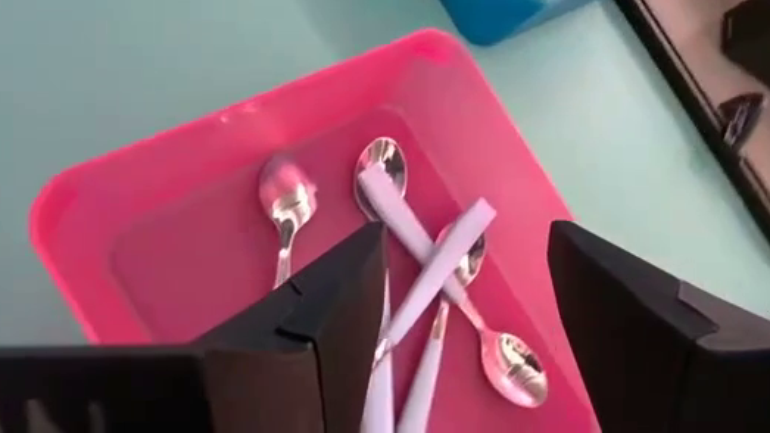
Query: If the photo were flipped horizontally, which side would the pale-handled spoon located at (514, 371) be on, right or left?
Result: left
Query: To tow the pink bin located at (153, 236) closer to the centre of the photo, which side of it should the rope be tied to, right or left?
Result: right
